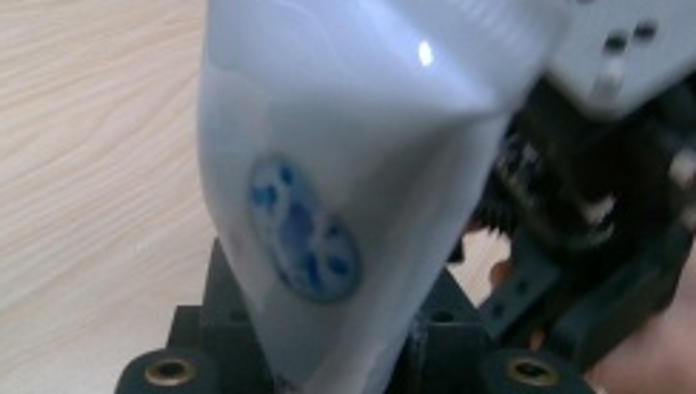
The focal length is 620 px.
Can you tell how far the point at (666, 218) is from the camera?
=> Somewhere near 18.5 cm.
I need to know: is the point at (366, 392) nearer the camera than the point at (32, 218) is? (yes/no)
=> Yes
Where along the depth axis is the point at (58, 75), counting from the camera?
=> The depth is 38.0 cm.
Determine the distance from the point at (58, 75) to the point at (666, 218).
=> I'd say 34.6 cm.
